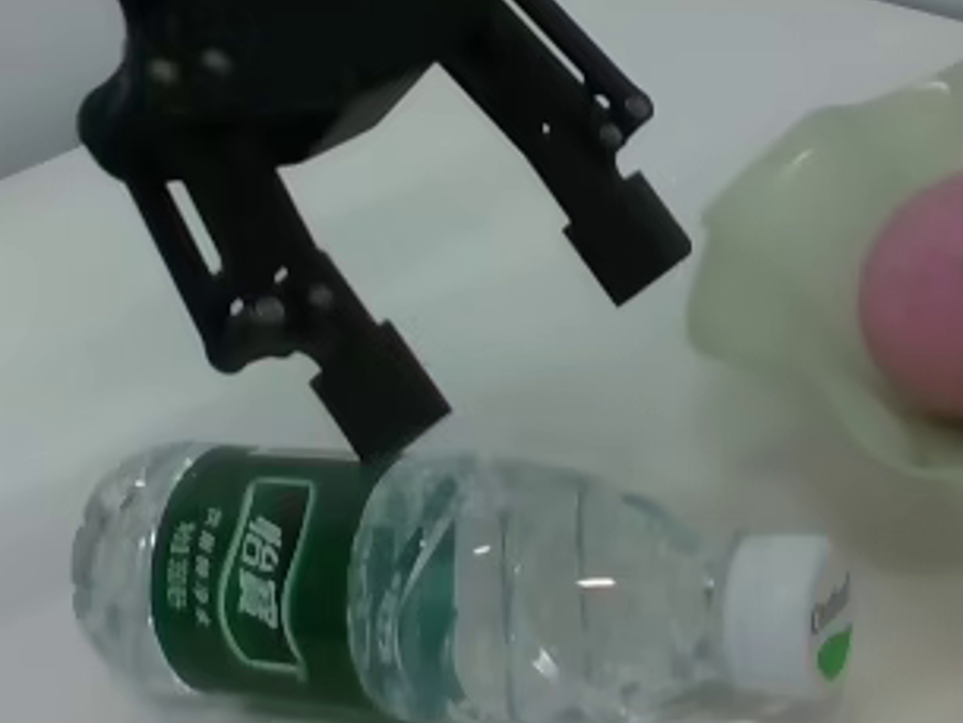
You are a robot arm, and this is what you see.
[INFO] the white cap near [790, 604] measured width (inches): 1
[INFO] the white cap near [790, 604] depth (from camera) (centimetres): 37
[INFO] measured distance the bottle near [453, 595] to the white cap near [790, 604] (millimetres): 71
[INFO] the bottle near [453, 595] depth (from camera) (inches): 16
